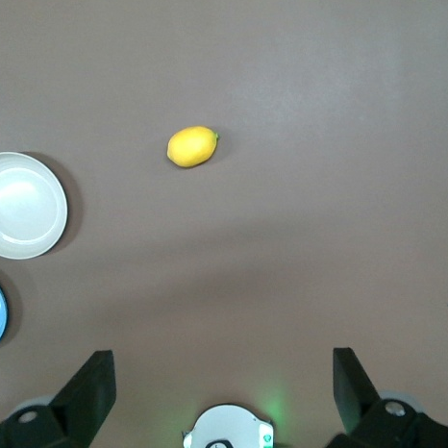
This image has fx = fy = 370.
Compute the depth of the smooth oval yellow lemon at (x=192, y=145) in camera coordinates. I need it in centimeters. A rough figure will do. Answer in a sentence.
In camera coordinates, the smooth oval yellow lemon at (x=192, y=145) has a depth of 62 cm.
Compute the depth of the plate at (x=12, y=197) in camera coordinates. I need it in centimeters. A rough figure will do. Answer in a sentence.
In camera coordinates, the plate at (x=12, y=197) has a depth of 69 cm.
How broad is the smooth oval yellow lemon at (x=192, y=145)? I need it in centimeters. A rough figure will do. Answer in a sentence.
The width of the smooth oval yellow lemon at (x=192, y=145) is 8 cm.
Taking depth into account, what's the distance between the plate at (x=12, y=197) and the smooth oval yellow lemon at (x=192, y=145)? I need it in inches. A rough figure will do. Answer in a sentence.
The plate at (x=12, y=197) and the smooth oval yellow lemon at (x=192, y=145) sit about 14 in from each other.
